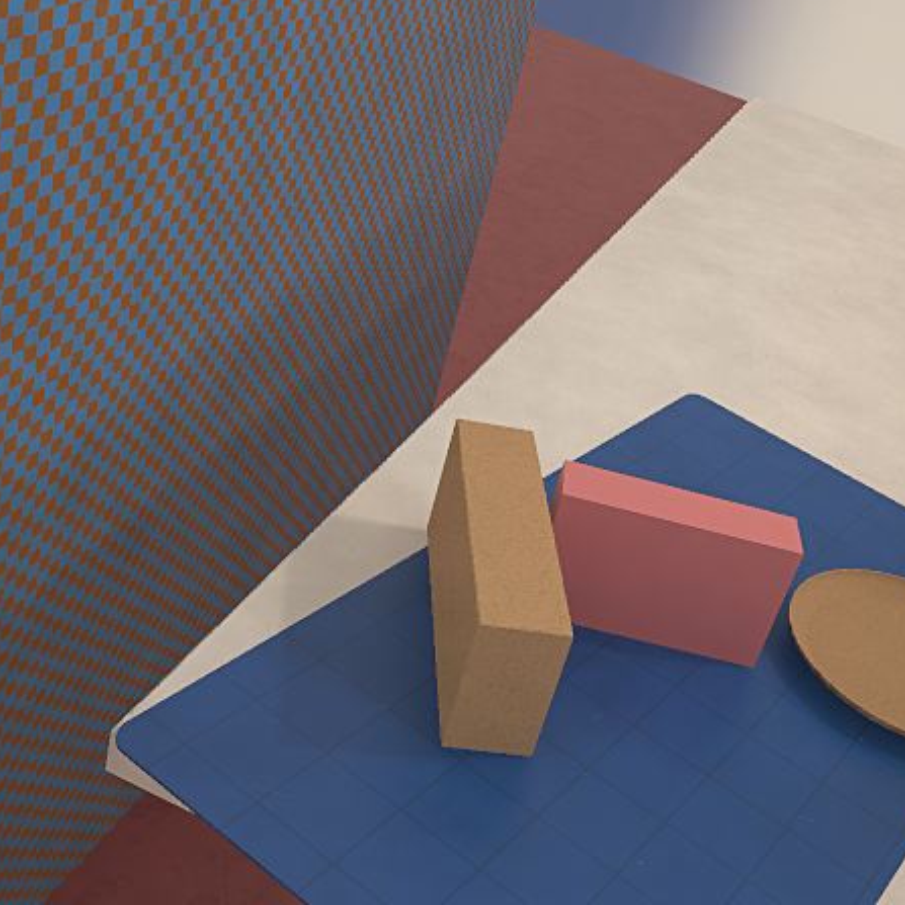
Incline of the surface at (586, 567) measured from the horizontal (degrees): 90
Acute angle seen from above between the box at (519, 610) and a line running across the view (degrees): 87
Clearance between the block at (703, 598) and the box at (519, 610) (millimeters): 8
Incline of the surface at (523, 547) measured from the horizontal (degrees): 0
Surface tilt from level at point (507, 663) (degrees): 90
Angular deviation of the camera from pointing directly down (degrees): 59
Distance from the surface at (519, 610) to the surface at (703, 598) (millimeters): 151
